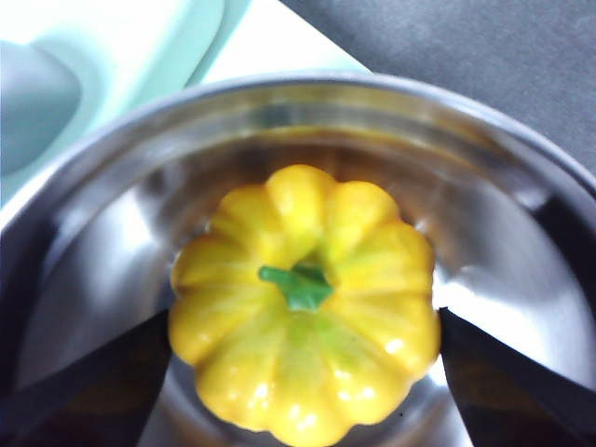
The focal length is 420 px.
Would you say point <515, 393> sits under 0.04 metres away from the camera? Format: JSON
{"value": false}
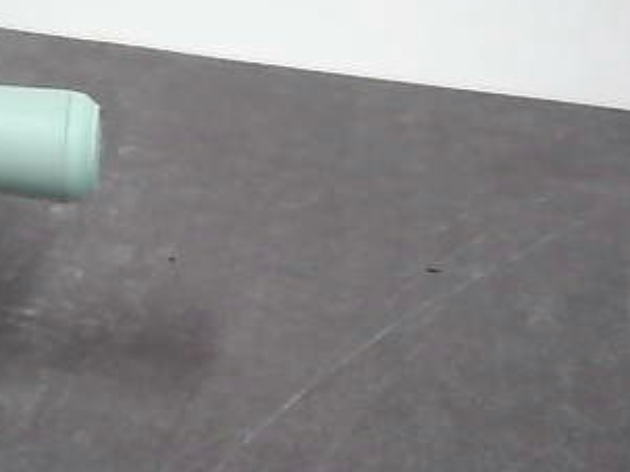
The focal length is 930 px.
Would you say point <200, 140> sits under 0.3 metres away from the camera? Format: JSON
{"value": false}
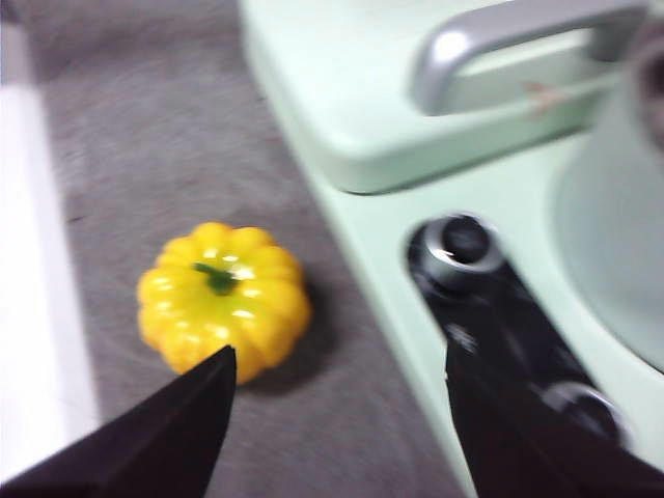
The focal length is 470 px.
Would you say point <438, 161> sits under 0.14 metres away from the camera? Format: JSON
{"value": false}
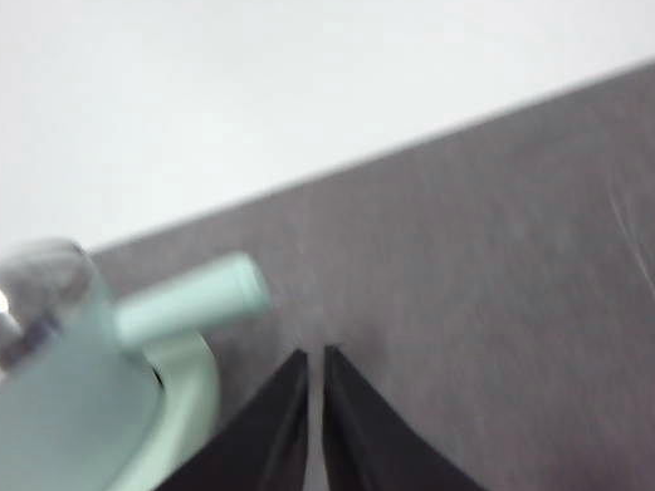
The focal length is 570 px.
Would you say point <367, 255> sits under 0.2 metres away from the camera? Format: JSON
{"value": false}
